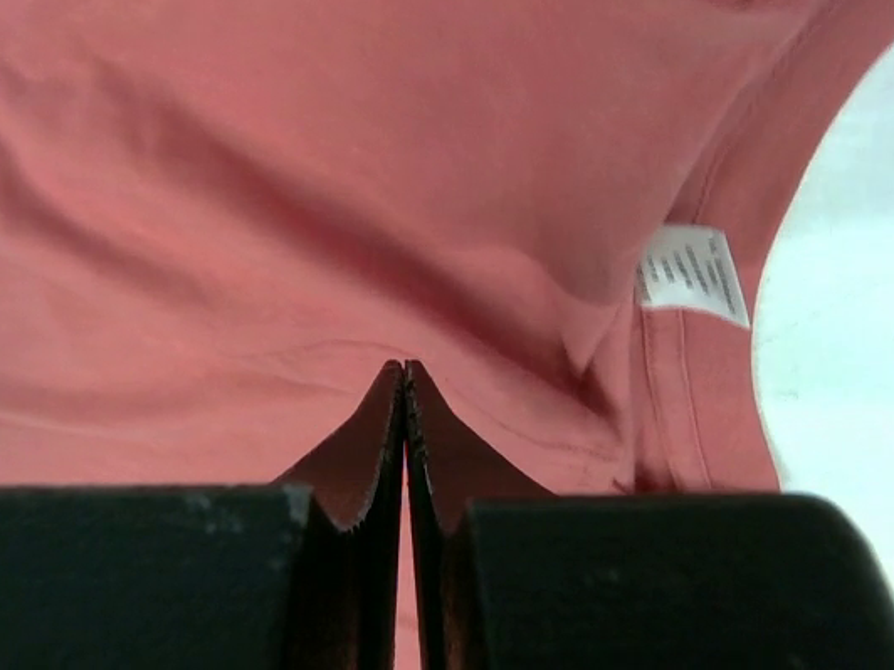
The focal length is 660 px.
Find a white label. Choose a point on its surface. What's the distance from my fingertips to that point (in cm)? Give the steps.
Where the fingertips would meet: pixel (405, 357), depth ~ 14.9 cm
White label: pixel (693, 272), depth ~ 16.5 cm
Ahead = object depth - fingertip depth = 16.5 - 14.9 = 1.6 cm
Right of the fingertips ~ 7.2 cm
Down from the fingertips ~ -1.9 cm
Straight-line distance = sqrt(ahead**2 + right**2 + down**2) = sqrt(1.6**2 + 7.2**2 + (-1.9)**2) = 7.6 cm
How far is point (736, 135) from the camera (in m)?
0.145
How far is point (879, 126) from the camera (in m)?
0.141
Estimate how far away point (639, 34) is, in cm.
13.4
